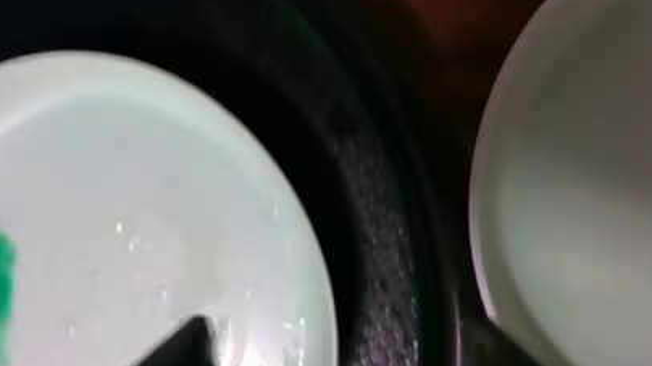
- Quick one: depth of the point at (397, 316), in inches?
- I'd estimate 6.9in.
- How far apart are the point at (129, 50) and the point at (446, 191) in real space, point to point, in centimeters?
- approx 12.4cm
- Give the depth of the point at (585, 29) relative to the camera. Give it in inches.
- It's about 6.2in away.
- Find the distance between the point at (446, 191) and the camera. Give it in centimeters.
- That's 16.9cm.
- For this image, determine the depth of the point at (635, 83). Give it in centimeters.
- It's 15.9cm away.
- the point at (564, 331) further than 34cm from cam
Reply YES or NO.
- NO
